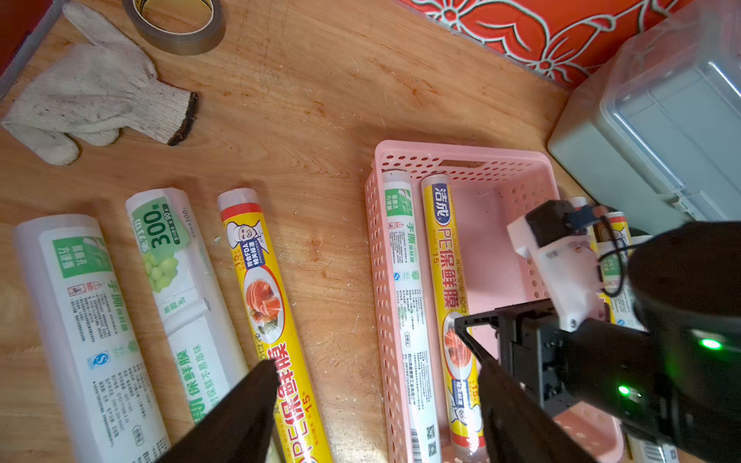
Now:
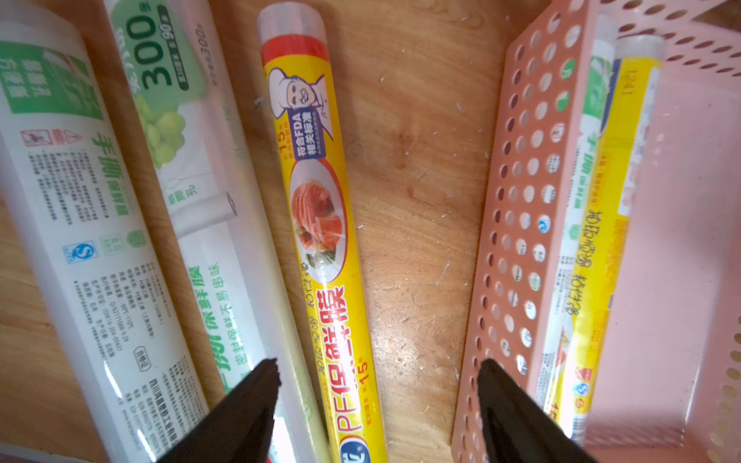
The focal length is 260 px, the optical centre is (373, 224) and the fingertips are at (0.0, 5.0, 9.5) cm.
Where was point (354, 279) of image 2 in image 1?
[293, 337]
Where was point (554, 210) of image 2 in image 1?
[387, 266]
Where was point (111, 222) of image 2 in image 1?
[119, 336]
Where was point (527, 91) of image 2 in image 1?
[372, 208]
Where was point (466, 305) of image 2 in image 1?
[376, 342]
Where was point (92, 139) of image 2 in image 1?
[107, 284]
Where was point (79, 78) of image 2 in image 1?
[101, 248]
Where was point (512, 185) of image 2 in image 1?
[377, 257]
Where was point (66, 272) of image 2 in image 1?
[87, 376]
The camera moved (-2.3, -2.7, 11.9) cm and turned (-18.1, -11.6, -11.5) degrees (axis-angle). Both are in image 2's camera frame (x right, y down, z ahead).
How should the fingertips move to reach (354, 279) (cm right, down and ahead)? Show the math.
Same point in image 1: (293, 337)
Lens distortion: small, but non-square pixels can throw off triangulation
Depth by eye ≈ 16.4 cm
Right of the camera ≈ -1.2 cm
Down from the camera ≈ 3.3 cm
From the fingertips = (right, down, depth) - fingertips = (-1.2, 3.3, 16.4) - (0.0, 5.0, 9.5) = (-1.2, -1.7, 6.9) cm
Would the fingertips close on that exact spot? no
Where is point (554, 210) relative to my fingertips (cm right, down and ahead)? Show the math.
Same point in image 1: (387, 266)
Lens distortion: small
With the camera's turn undone = (387, 266) rotated by (18.1, 11.6, 11.5) degrees = (440, 191)
Disparity in x = 440 - 554 = -114 px
Pixels from centre = 440 - 373 = 67 px
Depth = (focal length * move right - pixels from centre * move ahead) / disparity = (260 * (-2.3) - 67 * 11.9) / (-114) = (-598 - 797.3) / (-114) = -1395.3 / (-114) = 12.2 cm
Right of the camera = (x - centre x) * depth / focal length = (554 - 373) * 12.2 / 260 = 8.5 cm
Down from the camera = (y - centre y) * depth / focal length = (210 - 224) * 12.2 / 260 = -0.7 cm
From the fingertips = (right, down, depth) - fingertips = (8.5, -0.7, 12.2) - (0.0, 5.0, 9.5) = (8.5, -5.7, 2.7) cm
Would the fingertips close on that exact spot? no
